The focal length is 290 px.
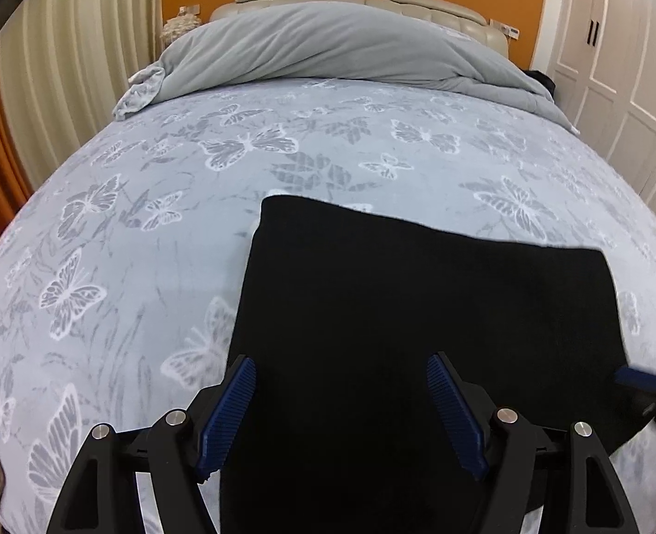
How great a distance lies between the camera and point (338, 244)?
198 millimetres

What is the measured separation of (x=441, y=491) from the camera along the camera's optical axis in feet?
0.335

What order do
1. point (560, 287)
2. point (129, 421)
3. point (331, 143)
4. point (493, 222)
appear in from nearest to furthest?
point (129, 421)
point (560, 287)
point (493, 222)
point (331, 143)

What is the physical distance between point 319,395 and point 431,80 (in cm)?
95.3

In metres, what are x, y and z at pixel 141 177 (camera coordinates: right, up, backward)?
(-0.275, 0.134, -0.342)

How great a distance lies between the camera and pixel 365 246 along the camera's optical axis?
0.198 metres

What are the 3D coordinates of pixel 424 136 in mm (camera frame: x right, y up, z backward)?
(160, 224, -434)

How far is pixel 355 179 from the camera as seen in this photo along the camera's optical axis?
32.3 cm

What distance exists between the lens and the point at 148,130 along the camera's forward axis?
49.1cm

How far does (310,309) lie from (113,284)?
19.8cm

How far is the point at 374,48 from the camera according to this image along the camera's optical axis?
65.3 centimetres

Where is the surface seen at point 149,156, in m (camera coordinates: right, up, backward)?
(-0.302, 0.191, -0.391)

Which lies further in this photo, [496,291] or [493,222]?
[493,222]

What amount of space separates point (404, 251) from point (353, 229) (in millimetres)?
40

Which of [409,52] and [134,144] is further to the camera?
[409,52]

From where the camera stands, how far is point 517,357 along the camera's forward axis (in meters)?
0.146

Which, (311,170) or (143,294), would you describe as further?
(311,170)

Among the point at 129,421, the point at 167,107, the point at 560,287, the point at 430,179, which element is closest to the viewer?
the point at 129,421

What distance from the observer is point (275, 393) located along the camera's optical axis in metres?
0.135

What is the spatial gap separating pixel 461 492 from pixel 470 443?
80mm

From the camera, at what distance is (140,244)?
0.249 meters

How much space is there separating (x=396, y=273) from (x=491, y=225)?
0.177 meters

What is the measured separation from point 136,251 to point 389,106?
0.556m
